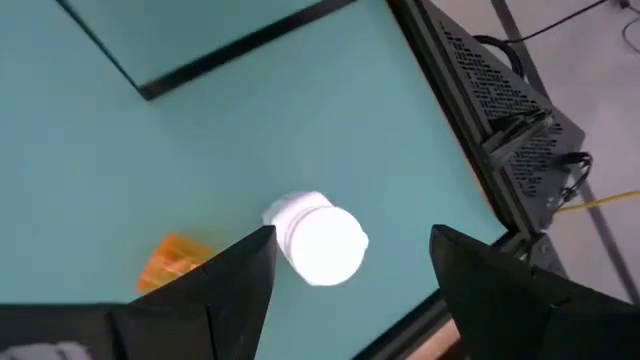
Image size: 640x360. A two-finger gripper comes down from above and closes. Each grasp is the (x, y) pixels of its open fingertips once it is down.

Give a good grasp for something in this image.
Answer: [[284, 287], [336, 183]]

